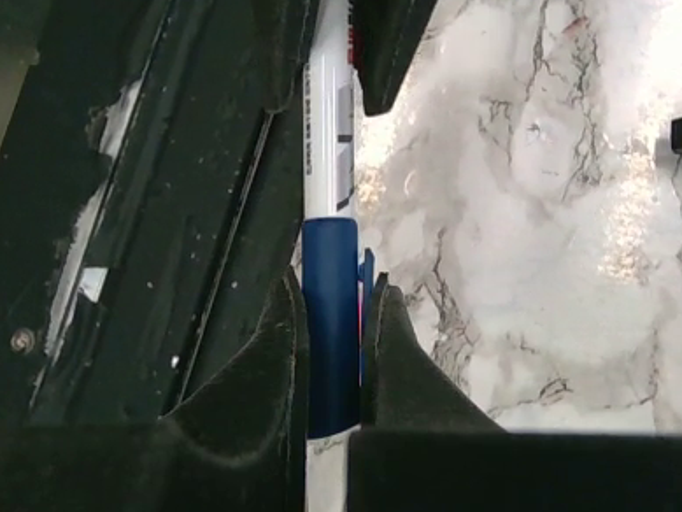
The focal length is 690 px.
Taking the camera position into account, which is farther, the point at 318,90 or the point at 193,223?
the point at 193,223

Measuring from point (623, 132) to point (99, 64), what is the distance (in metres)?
0.246

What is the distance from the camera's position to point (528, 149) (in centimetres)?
28.9

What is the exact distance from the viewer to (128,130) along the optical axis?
1.081ft

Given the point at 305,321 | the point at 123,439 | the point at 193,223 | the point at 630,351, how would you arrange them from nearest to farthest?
the point at 123,439
the point at 305,321
the point at 630,351
the point at 193,223

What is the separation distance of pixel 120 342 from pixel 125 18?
15.6 cm

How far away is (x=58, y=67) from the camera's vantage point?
0.340 m

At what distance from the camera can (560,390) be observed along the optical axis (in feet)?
0.915

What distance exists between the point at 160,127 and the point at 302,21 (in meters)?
0.216

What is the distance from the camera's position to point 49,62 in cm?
34.1

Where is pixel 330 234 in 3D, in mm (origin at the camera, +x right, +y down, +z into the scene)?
(-2, -4, 130)

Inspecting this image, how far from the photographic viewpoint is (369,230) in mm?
302

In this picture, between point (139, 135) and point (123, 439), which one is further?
point (139, 135)

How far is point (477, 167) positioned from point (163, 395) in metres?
0.173

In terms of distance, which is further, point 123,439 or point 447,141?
point 447,141

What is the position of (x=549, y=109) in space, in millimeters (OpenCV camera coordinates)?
(90, -63, 289)

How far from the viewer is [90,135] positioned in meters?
0.332

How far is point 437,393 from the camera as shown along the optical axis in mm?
89

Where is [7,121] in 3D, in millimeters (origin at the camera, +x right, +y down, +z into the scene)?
(-164, -67, 343)

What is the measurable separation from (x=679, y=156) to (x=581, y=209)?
0.046m

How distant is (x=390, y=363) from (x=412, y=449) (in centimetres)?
6.7

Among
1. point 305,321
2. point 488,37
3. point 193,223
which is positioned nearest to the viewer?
point 305,321

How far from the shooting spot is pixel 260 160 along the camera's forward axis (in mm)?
318
